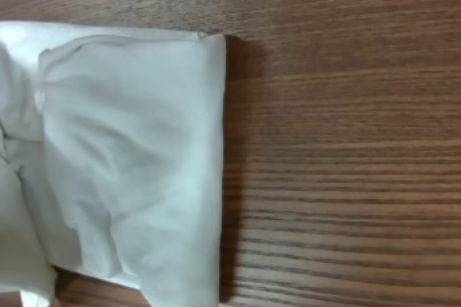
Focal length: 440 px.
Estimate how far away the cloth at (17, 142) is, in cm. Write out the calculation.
Physical span ~ 17.8 cm
Endpoints: (14, 289), (21, 23)
Span in pixels = sqrt((21 - 14)**2 + (289 - 23)**2) = 266 px
Distance from the camera = focal length * physical span / span in pixels = 440 * 17.8 / 266 = 29.4 cm
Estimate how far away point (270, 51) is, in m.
0.224
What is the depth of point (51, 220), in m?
0.308
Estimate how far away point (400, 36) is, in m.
0.195
